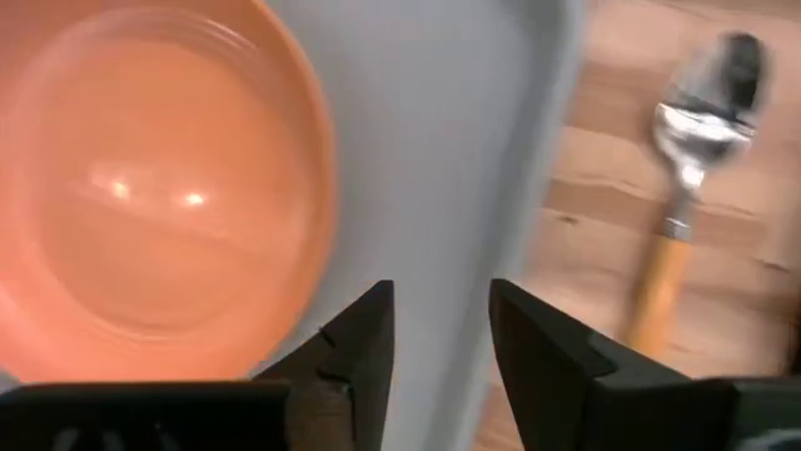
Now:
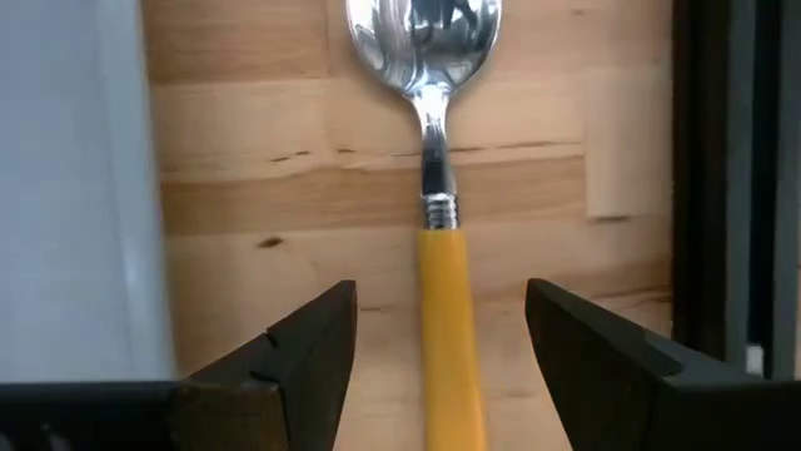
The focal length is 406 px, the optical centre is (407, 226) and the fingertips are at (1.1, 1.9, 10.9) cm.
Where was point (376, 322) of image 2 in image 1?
[605, 278]
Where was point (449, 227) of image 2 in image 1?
[686, 241]
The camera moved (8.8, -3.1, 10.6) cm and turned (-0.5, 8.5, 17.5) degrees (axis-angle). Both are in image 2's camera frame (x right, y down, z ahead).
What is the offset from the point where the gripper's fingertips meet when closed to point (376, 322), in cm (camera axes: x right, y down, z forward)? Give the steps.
In image 1: (605, 278)
Lens distortion: small
Corrected for the turn = (605, 278) rotated by (0.5, -8.5, -17.5) degrees = (541, 222)
Parallax in x = 541 − 376 = 165 px
Pixels from centre = 541 − 407 = 134 px
Depth = (focal length × move right − pixels from centre × move ahead) / parallax = (406 × 8.8 − 134 × 10.6) / 165 = (3572.8 − 1420.4) / 165 = 2152.4 / 165 = 13.0 cm
Right of the camera = (x − centre x) × depth / focal length = (376 − 407) × 13.0 / 406 = -1.0 cm
Down from the camera = (y − centre y) × depth / focal length = (322 − 226) × 13.0 / 406 = 3.1 cm
Offset = (right, down, depth) − fingertips = (-1.0, 3.1, 13.0) − (1.1, 1.9, 10.9) = (-2.1, 1.2, 2.1) cm
Would closing now pinch that exact spot? no
